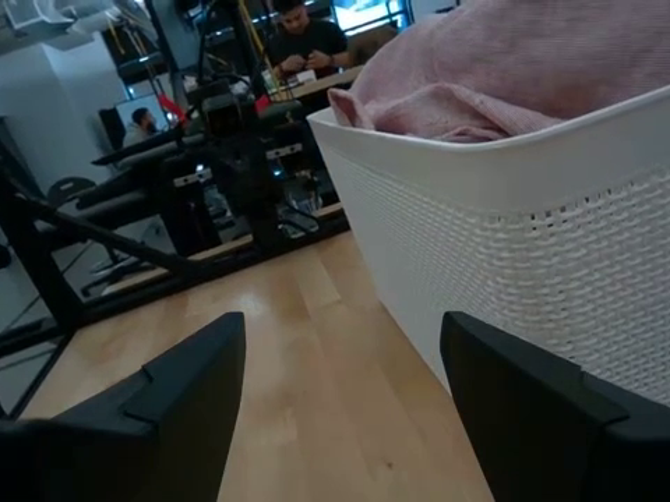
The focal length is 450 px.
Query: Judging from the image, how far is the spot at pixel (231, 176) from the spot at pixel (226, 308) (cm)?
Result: The straight-line distance between the spot at pixel (231, 176) and the spot at pixel (226, 308) is 19.2 centimeters.
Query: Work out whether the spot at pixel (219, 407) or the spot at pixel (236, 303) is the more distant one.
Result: In this photo, of the spot at pixel (219, 407) and the spot at pixel (236, 303), the more distant one is the spot at pixel (236, 303).
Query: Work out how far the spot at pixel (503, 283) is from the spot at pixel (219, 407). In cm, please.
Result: A string stretched from the spot at pixel (503, 283) to the spot at pixel (219, 407) would measure 14.1 centimeters.
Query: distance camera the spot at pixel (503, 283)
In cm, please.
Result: In camera coordinates, the spot at pixel (503, 283) has a depth of 19.0 centimeters.
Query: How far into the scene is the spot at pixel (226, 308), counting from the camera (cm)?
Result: The spot at pixel (226, 308) sits 63.7 centimeters from the camera.
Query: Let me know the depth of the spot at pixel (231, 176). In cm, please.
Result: From the lens, the spot at pixel (231, 176) is about 57.2 centimeters away.
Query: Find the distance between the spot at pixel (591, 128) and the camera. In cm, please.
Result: The z-distance from the camera to the spot at pixel (591, 128) is 15.7 centimeters.
